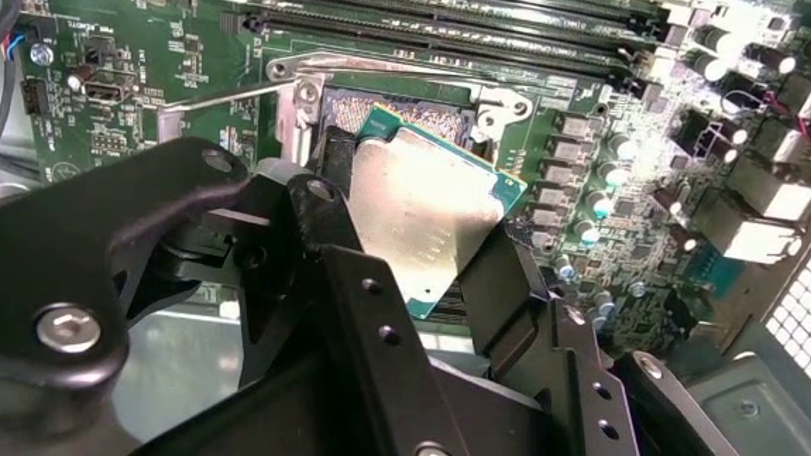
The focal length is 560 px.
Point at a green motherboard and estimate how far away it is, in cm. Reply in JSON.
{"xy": [571, 26], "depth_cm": 20.0}
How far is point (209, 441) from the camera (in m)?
0.063
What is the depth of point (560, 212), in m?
0.243
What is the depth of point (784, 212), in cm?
21.2
